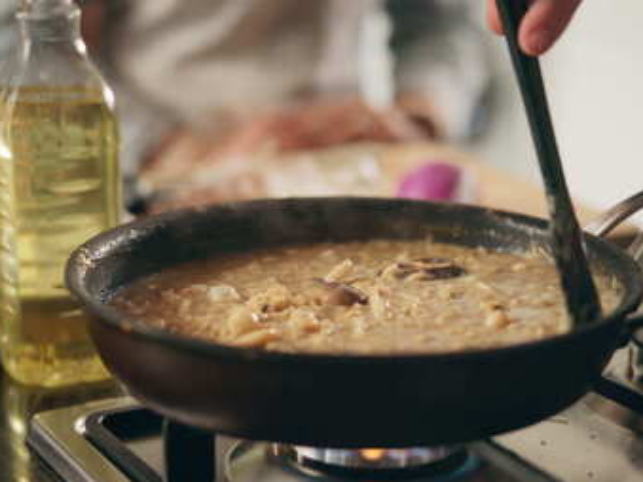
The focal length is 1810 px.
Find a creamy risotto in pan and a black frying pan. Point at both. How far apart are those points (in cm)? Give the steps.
Creamy risotto in pan: at (357, 298), depth ≈ 92.1 cm
Black frying pan: at (340, 380), depth ≈ 75.7 cm
Offset across the image ≈ 3.3 cm
Depth offset = 92.1 - 75.7 = 16.4 cm
Total distance = √(offset across the image² + depth offset²) = √(3.3² + 16.4²) = 16.7 cm
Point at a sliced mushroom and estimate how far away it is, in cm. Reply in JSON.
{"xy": [425, 270], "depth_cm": 96.3}
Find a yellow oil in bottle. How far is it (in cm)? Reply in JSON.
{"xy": [48, 221], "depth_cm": 101.5}
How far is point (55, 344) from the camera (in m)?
1.02
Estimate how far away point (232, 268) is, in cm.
97.2
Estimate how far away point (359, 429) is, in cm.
77.5
